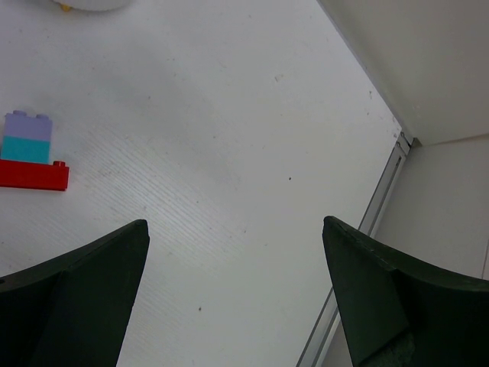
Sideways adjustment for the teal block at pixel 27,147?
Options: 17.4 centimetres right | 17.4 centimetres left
17.4 centimetres left
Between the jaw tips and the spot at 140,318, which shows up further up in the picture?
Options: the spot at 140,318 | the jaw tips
the jaw tips
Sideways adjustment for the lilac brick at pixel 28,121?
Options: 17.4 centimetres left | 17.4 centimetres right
17.4 centimetres left
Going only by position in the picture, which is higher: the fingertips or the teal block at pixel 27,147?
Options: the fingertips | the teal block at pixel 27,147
the teal block at pixel 27,147
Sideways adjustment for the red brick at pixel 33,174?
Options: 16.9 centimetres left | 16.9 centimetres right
16.9 centimetres left
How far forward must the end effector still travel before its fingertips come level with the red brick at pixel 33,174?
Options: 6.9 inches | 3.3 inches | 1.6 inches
3.3 inches
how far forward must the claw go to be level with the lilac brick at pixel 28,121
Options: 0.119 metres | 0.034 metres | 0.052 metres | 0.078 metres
0.119 metres
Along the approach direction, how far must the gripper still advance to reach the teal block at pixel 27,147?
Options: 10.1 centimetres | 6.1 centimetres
10.1 centimetres
